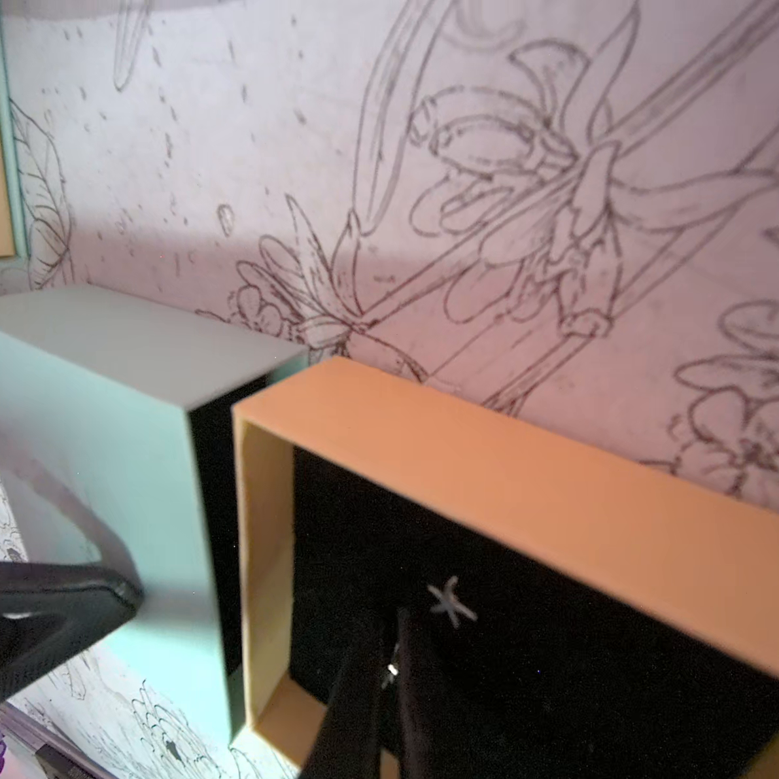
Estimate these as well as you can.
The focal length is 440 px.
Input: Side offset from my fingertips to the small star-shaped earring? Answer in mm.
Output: The TCP must translate sideways to align with the small star-shaped earring, by 11 millimetres to the right.
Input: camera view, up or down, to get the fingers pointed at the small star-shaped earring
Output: To be aimed dead at the small star-shaped earring, I should move in my camera view up.
